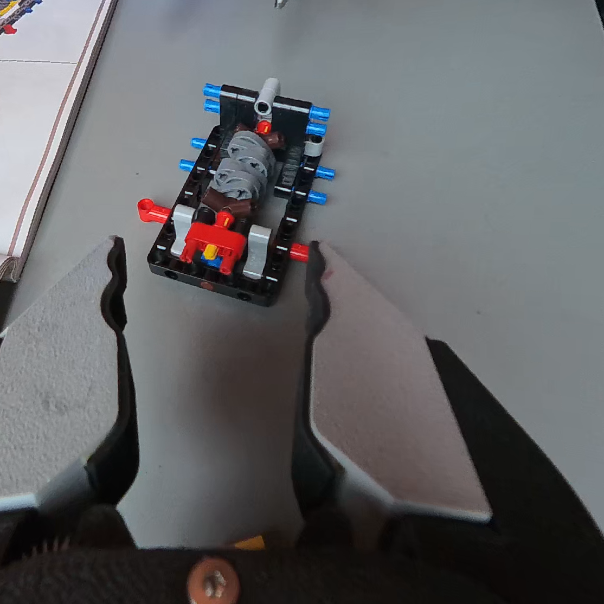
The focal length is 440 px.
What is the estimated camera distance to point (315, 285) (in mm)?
123

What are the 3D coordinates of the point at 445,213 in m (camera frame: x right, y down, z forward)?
(0.063, -0.042, 0.217)

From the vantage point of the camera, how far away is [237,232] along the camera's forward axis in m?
0.167

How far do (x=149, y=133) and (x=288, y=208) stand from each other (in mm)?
90

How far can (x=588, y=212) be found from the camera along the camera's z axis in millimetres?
228

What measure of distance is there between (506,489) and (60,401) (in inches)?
2.82

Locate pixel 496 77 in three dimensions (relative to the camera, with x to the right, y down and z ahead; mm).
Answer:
(104, -126, 263)

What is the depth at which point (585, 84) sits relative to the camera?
268 mm

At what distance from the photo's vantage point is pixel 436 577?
0.188ft

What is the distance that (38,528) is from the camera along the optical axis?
58mm

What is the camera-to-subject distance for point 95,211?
192mm

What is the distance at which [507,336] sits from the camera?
0.194 metres

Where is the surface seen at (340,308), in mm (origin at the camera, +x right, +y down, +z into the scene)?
(8, 1, 104)

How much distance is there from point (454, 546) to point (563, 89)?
0.275m

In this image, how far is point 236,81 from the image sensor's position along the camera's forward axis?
0.239 metres
